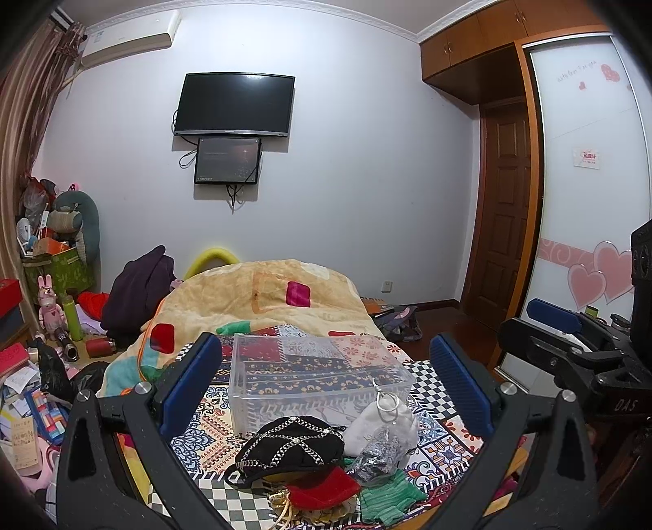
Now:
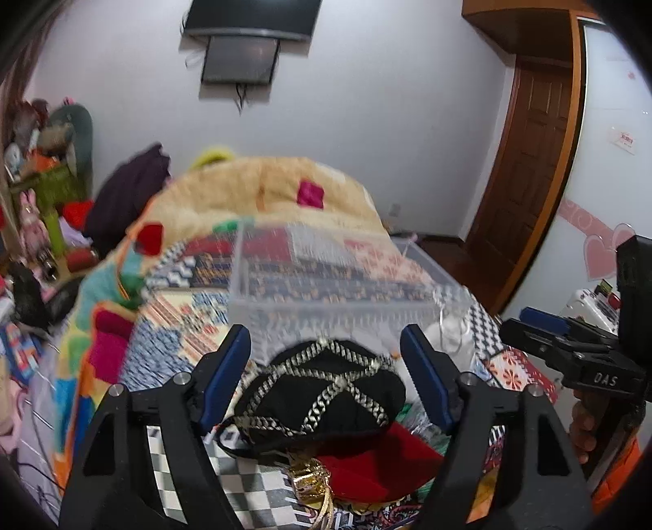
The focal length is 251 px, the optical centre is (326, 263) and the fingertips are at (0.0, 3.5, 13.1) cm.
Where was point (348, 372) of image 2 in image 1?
[303, 436]
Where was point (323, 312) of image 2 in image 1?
[301, 399]
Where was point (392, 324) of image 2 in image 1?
[357, 402]
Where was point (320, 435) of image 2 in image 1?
[281, 468]
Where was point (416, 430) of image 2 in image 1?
[354, 472]
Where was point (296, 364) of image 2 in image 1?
[274, 431]
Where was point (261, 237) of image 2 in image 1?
[255, 341]
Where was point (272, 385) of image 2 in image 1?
[257, 443]
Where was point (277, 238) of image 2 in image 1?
[269, 341]
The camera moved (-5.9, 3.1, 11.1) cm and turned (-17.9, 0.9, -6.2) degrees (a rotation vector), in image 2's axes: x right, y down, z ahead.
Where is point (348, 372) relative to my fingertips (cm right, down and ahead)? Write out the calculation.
Same point in image 1: (303, 436)
Lens distortion: too large to triangulate
Depth ≈ 15.9 cm
Right of the camera ≈ 1.5 cm
Down from the camera ≈ 7.5 cm
From the fingertips = (right, down, depth) − fingertips = (1.5, 7.5, 15.9) − (0.0, 3.5, 13.1) = (1.5, 4.0, 2.8) cm
Between the fingers? no
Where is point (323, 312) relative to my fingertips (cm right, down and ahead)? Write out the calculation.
Same point in image 1: (301, 399)
Lens distortion: too large to triangulate
Depth ≈ 19.0 cm
Right of the camera = (x − centre x) × depth / focal length = (323 − 326) × 19.0 / 251 = -0.2 cm
Down from the camera = (y − centre y) × depth / focal length = (312 − 263) × 19.0 / 251 = 3.7 cm
From the fingertips = (right, down, depth) − fingertips = (-0.2, 3.7, 19.0) − (0.0, 3.5, 13.1) = (-0.2, 0.2, 5.9) cm
Between the fingers? no
